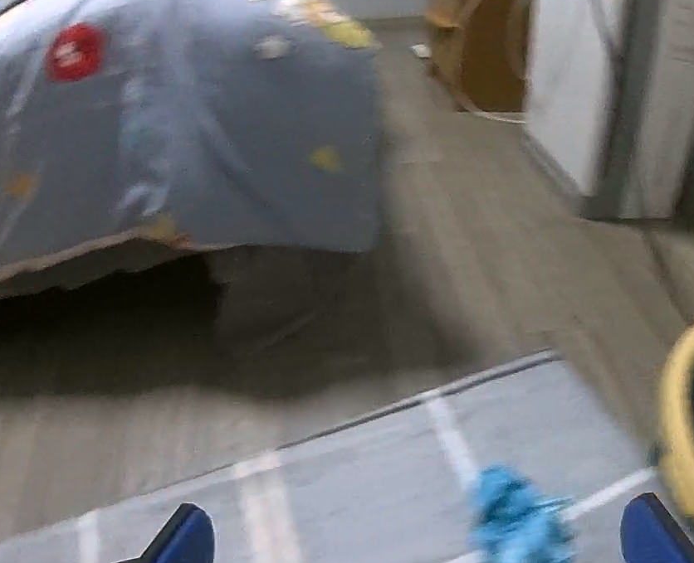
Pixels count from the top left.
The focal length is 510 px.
The spot at pixel [501, 87] vs the spot at pixel [408, 517], which is nearer the lens? -> the spot at pixel [408, 517]
If I'm looking through this camera, how far away is the spot at pixel [85, 325]? (in centimetres) Roughly is fine. Say it as you would aloud. -> eighty-one centimetres
Is it the case that the spot at pixel [454, 492] is closer to the camera than the spot at pixel [256, 180]? -> yes
Work out how far the spot at pixel [46, 473] is from the camera's viewpoint. (in centimetres) Roughly is fine. Say it as you would aloud. -> fifty-eight centimetres
The spot at pixel [249, 525] is how far from the camera? (in centimetres) Roughly is fine. Say it as you would aloud. -> twenty-eight centimetres
Let me check the distance from the spot at pixel [46, 473] to the spot at pixel [256, 180]. (in centimetres) Roughly is fine. Say it as you would aloud. -> forty-eight centimetres
What is the true 3D distance from the spot at pixel [249, 525] to the spot at pixel [408, 517]? (in centimetres) Roughly is fine. Say it as you would aloud. -> ten centimetres
